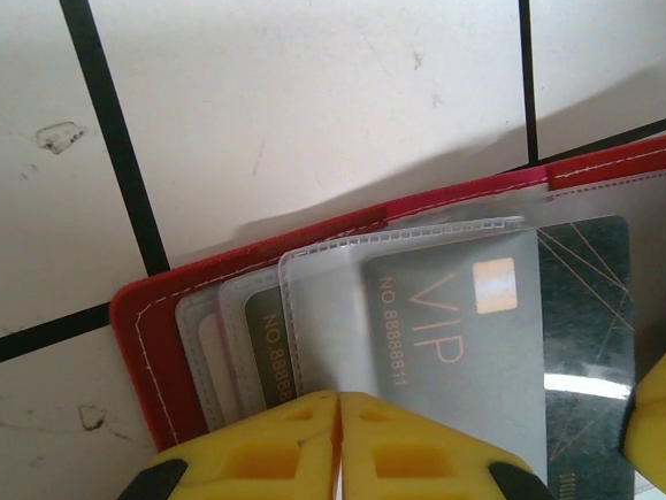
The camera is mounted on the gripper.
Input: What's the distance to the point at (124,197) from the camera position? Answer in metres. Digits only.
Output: 0.076
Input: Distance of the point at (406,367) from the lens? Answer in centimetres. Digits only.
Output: 9.4
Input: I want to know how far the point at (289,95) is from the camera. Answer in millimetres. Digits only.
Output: 87
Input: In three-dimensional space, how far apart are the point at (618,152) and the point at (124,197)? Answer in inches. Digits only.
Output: 4.5
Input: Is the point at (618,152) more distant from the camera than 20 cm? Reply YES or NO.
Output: NO
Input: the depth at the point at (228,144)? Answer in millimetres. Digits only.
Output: 83
